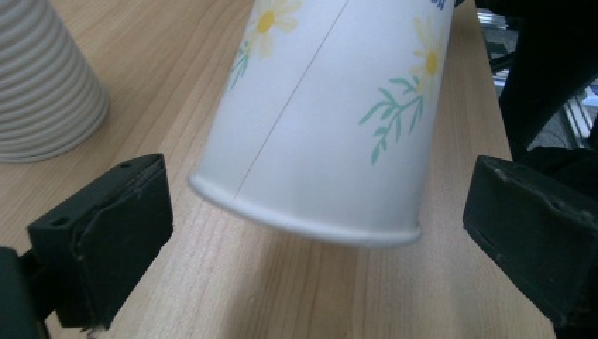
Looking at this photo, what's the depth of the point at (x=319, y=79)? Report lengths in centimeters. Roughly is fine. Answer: 7 centimeters from the camera.
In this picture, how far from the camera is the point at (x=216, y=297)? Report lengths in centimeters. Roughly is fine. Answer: Roughly 14 centimeters from the viewpoint.
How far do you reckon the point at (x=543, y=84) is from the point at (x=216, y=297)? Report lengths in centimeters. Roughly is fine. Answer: Roughly 39 centimeters.
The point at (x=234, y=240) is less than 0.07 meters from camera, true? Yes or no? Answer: no
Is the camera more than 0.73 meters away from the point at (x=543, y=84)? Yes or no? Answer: no
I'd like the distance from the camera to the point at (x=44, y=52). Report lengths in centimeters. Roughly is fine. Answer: 14 centimeters, roughly.
